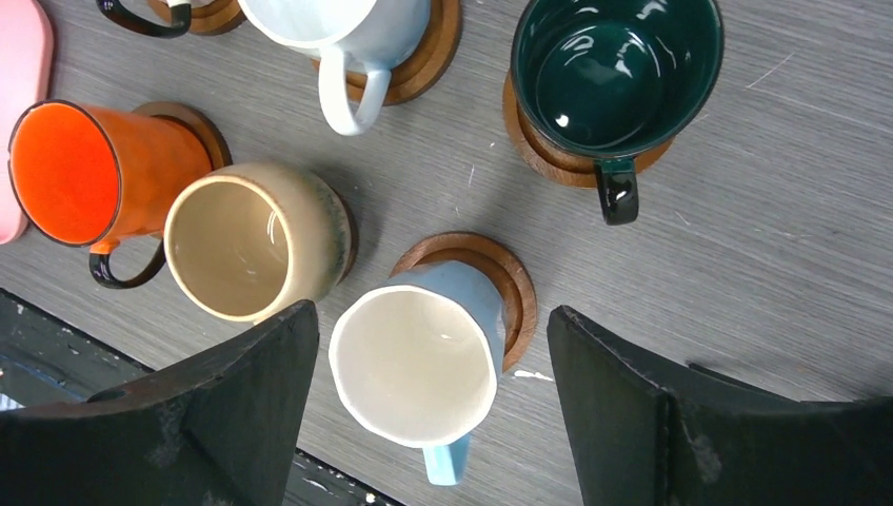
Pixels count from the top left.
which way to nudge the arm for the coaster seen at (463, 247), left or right right
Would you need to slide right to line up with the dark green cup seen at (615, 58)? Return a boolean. true
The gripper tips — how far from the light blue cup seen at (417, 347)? roughly 15.6 centimeters
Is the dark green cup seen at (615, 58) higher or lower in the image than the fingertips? higher
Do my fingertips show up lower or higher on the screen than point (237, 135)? lower
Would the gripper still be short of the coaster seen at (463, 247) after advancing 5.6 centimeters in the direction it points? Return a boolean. true
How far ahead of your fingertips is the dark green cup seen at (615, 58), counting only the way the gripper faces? roughly 18.3 centimeters
